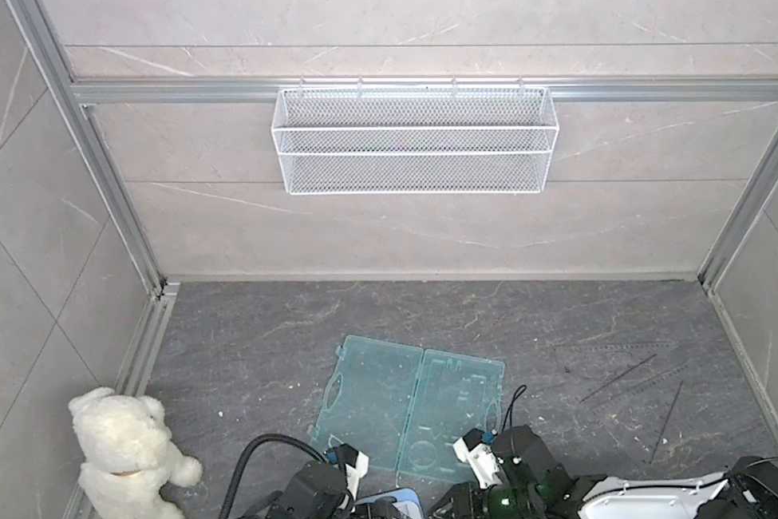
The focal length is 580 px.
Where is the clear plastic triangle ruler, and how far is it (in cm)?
(635, 406), 104.1 cm
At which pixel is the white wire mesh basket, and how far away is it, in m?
(456, 148), 0.901 m
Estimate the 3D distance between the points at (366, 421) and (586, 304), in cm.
51.7
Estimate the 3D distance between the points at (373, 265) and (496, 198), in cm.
30.2
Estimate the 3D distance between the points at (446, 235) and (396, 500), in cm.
54.5
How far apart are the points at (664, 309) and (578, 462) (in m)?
0.41
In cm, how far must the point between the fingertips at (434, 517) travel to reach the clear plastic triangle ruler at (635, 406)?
43.1
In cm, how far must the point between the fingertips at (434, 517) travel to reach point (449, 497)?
6.5
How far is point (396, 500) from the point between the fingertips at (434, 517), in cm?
7.0
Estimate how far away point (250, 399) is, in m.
1.04
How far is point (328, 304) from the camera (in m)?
1.19
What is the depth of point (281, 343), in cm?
112.4
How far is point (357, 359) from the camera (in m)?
1.09
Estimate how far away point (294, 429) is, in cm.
101.4
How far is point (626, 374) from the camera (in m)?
1.08
